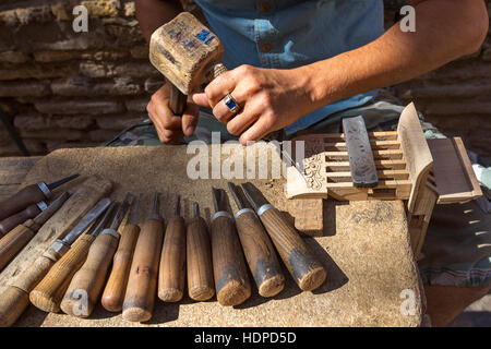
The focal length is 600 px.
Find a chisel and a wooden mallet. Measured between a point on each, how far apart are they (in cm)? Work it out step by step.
Chisel: pixel (144, 268), depth ≈ 74.2 cm
Wooden mallet: pixel (186, 57), depth ≈ 80.8 cm
Difference across the image ≈ 28.0 cm
Depth difference = 80.8 − 74.2 = 6.6 cm
Total distance = √(difference across the image² + depth difference²) = √(28.0² + 6.6²) = 28.8 cm
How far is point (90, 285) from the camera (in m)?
0.731
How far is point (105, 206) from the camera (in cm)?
86.6
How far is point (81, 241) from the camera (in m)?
0.797
